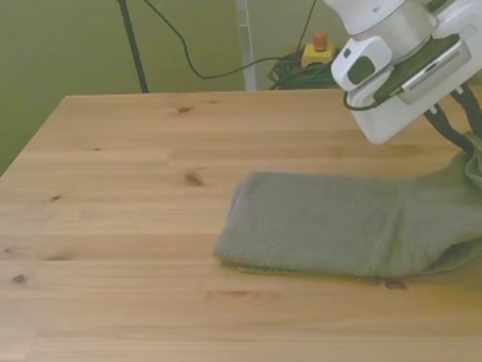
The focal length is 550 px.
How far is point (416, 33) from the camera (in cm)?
57.6
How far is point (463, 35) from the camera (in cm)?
61.0
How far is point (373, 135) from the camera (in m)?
0.635
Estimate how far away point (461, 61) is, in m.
0.618
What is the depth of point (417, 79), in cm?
62.0
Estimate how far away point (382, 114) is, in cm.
62.9
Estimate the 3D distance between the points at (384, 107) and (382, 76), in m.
0.041
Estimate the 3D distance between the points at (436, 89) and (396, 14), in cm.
11.0
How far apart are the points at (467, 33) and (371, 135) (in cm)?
15.5
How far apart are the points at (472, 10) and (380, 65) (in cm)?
12.0
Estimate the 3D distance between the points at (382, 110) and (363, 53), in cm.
7.7
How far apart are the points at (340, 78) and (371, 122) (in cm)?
6.7
